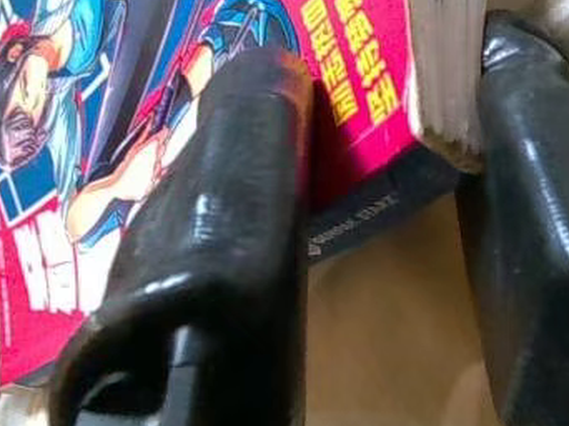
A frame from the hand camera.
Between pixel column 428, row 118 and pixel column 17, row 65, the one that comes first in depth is pixel column 428, row 118.
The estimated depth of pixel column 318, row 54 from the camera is 99 mm.
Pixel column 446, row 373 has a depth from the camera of 101 mm.
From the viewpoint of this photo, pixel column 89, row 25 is 186 mm away.
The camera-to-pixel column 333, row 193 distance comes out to 86 mm.
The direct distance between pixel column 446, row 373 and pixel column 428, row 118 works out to 44 mm.
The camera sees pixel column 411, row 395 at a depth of 106 mm.
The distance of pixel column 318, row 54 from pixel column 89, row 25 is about 108 mm.
